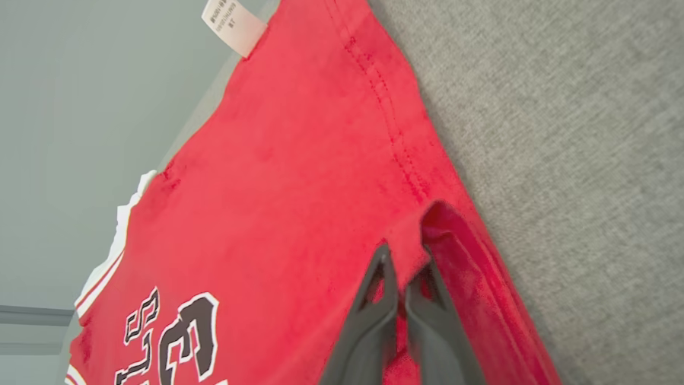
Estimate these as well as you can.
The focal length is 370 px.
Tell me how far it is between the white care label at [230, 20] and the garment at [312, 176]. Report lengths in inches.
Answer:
It's about 4.8 inches.
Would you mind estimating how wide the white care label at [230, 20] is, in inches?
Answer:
0.9 inches wide.
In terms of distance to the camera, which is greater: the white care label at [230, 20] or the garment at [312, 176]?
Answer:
The white care label.
